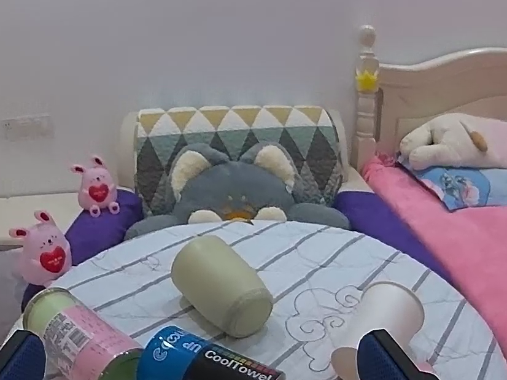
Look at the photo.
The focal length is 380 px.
Counting items across the picture from one side, which side, right or left, should you count from for the green cup to be counted after the pink-green can seen at (85, 348)?
Answer:
left
Splitting the image down the middle, would the left piece hold more or less of the pink-green can seen at (85, 348) than the right piece?
Answer:
more
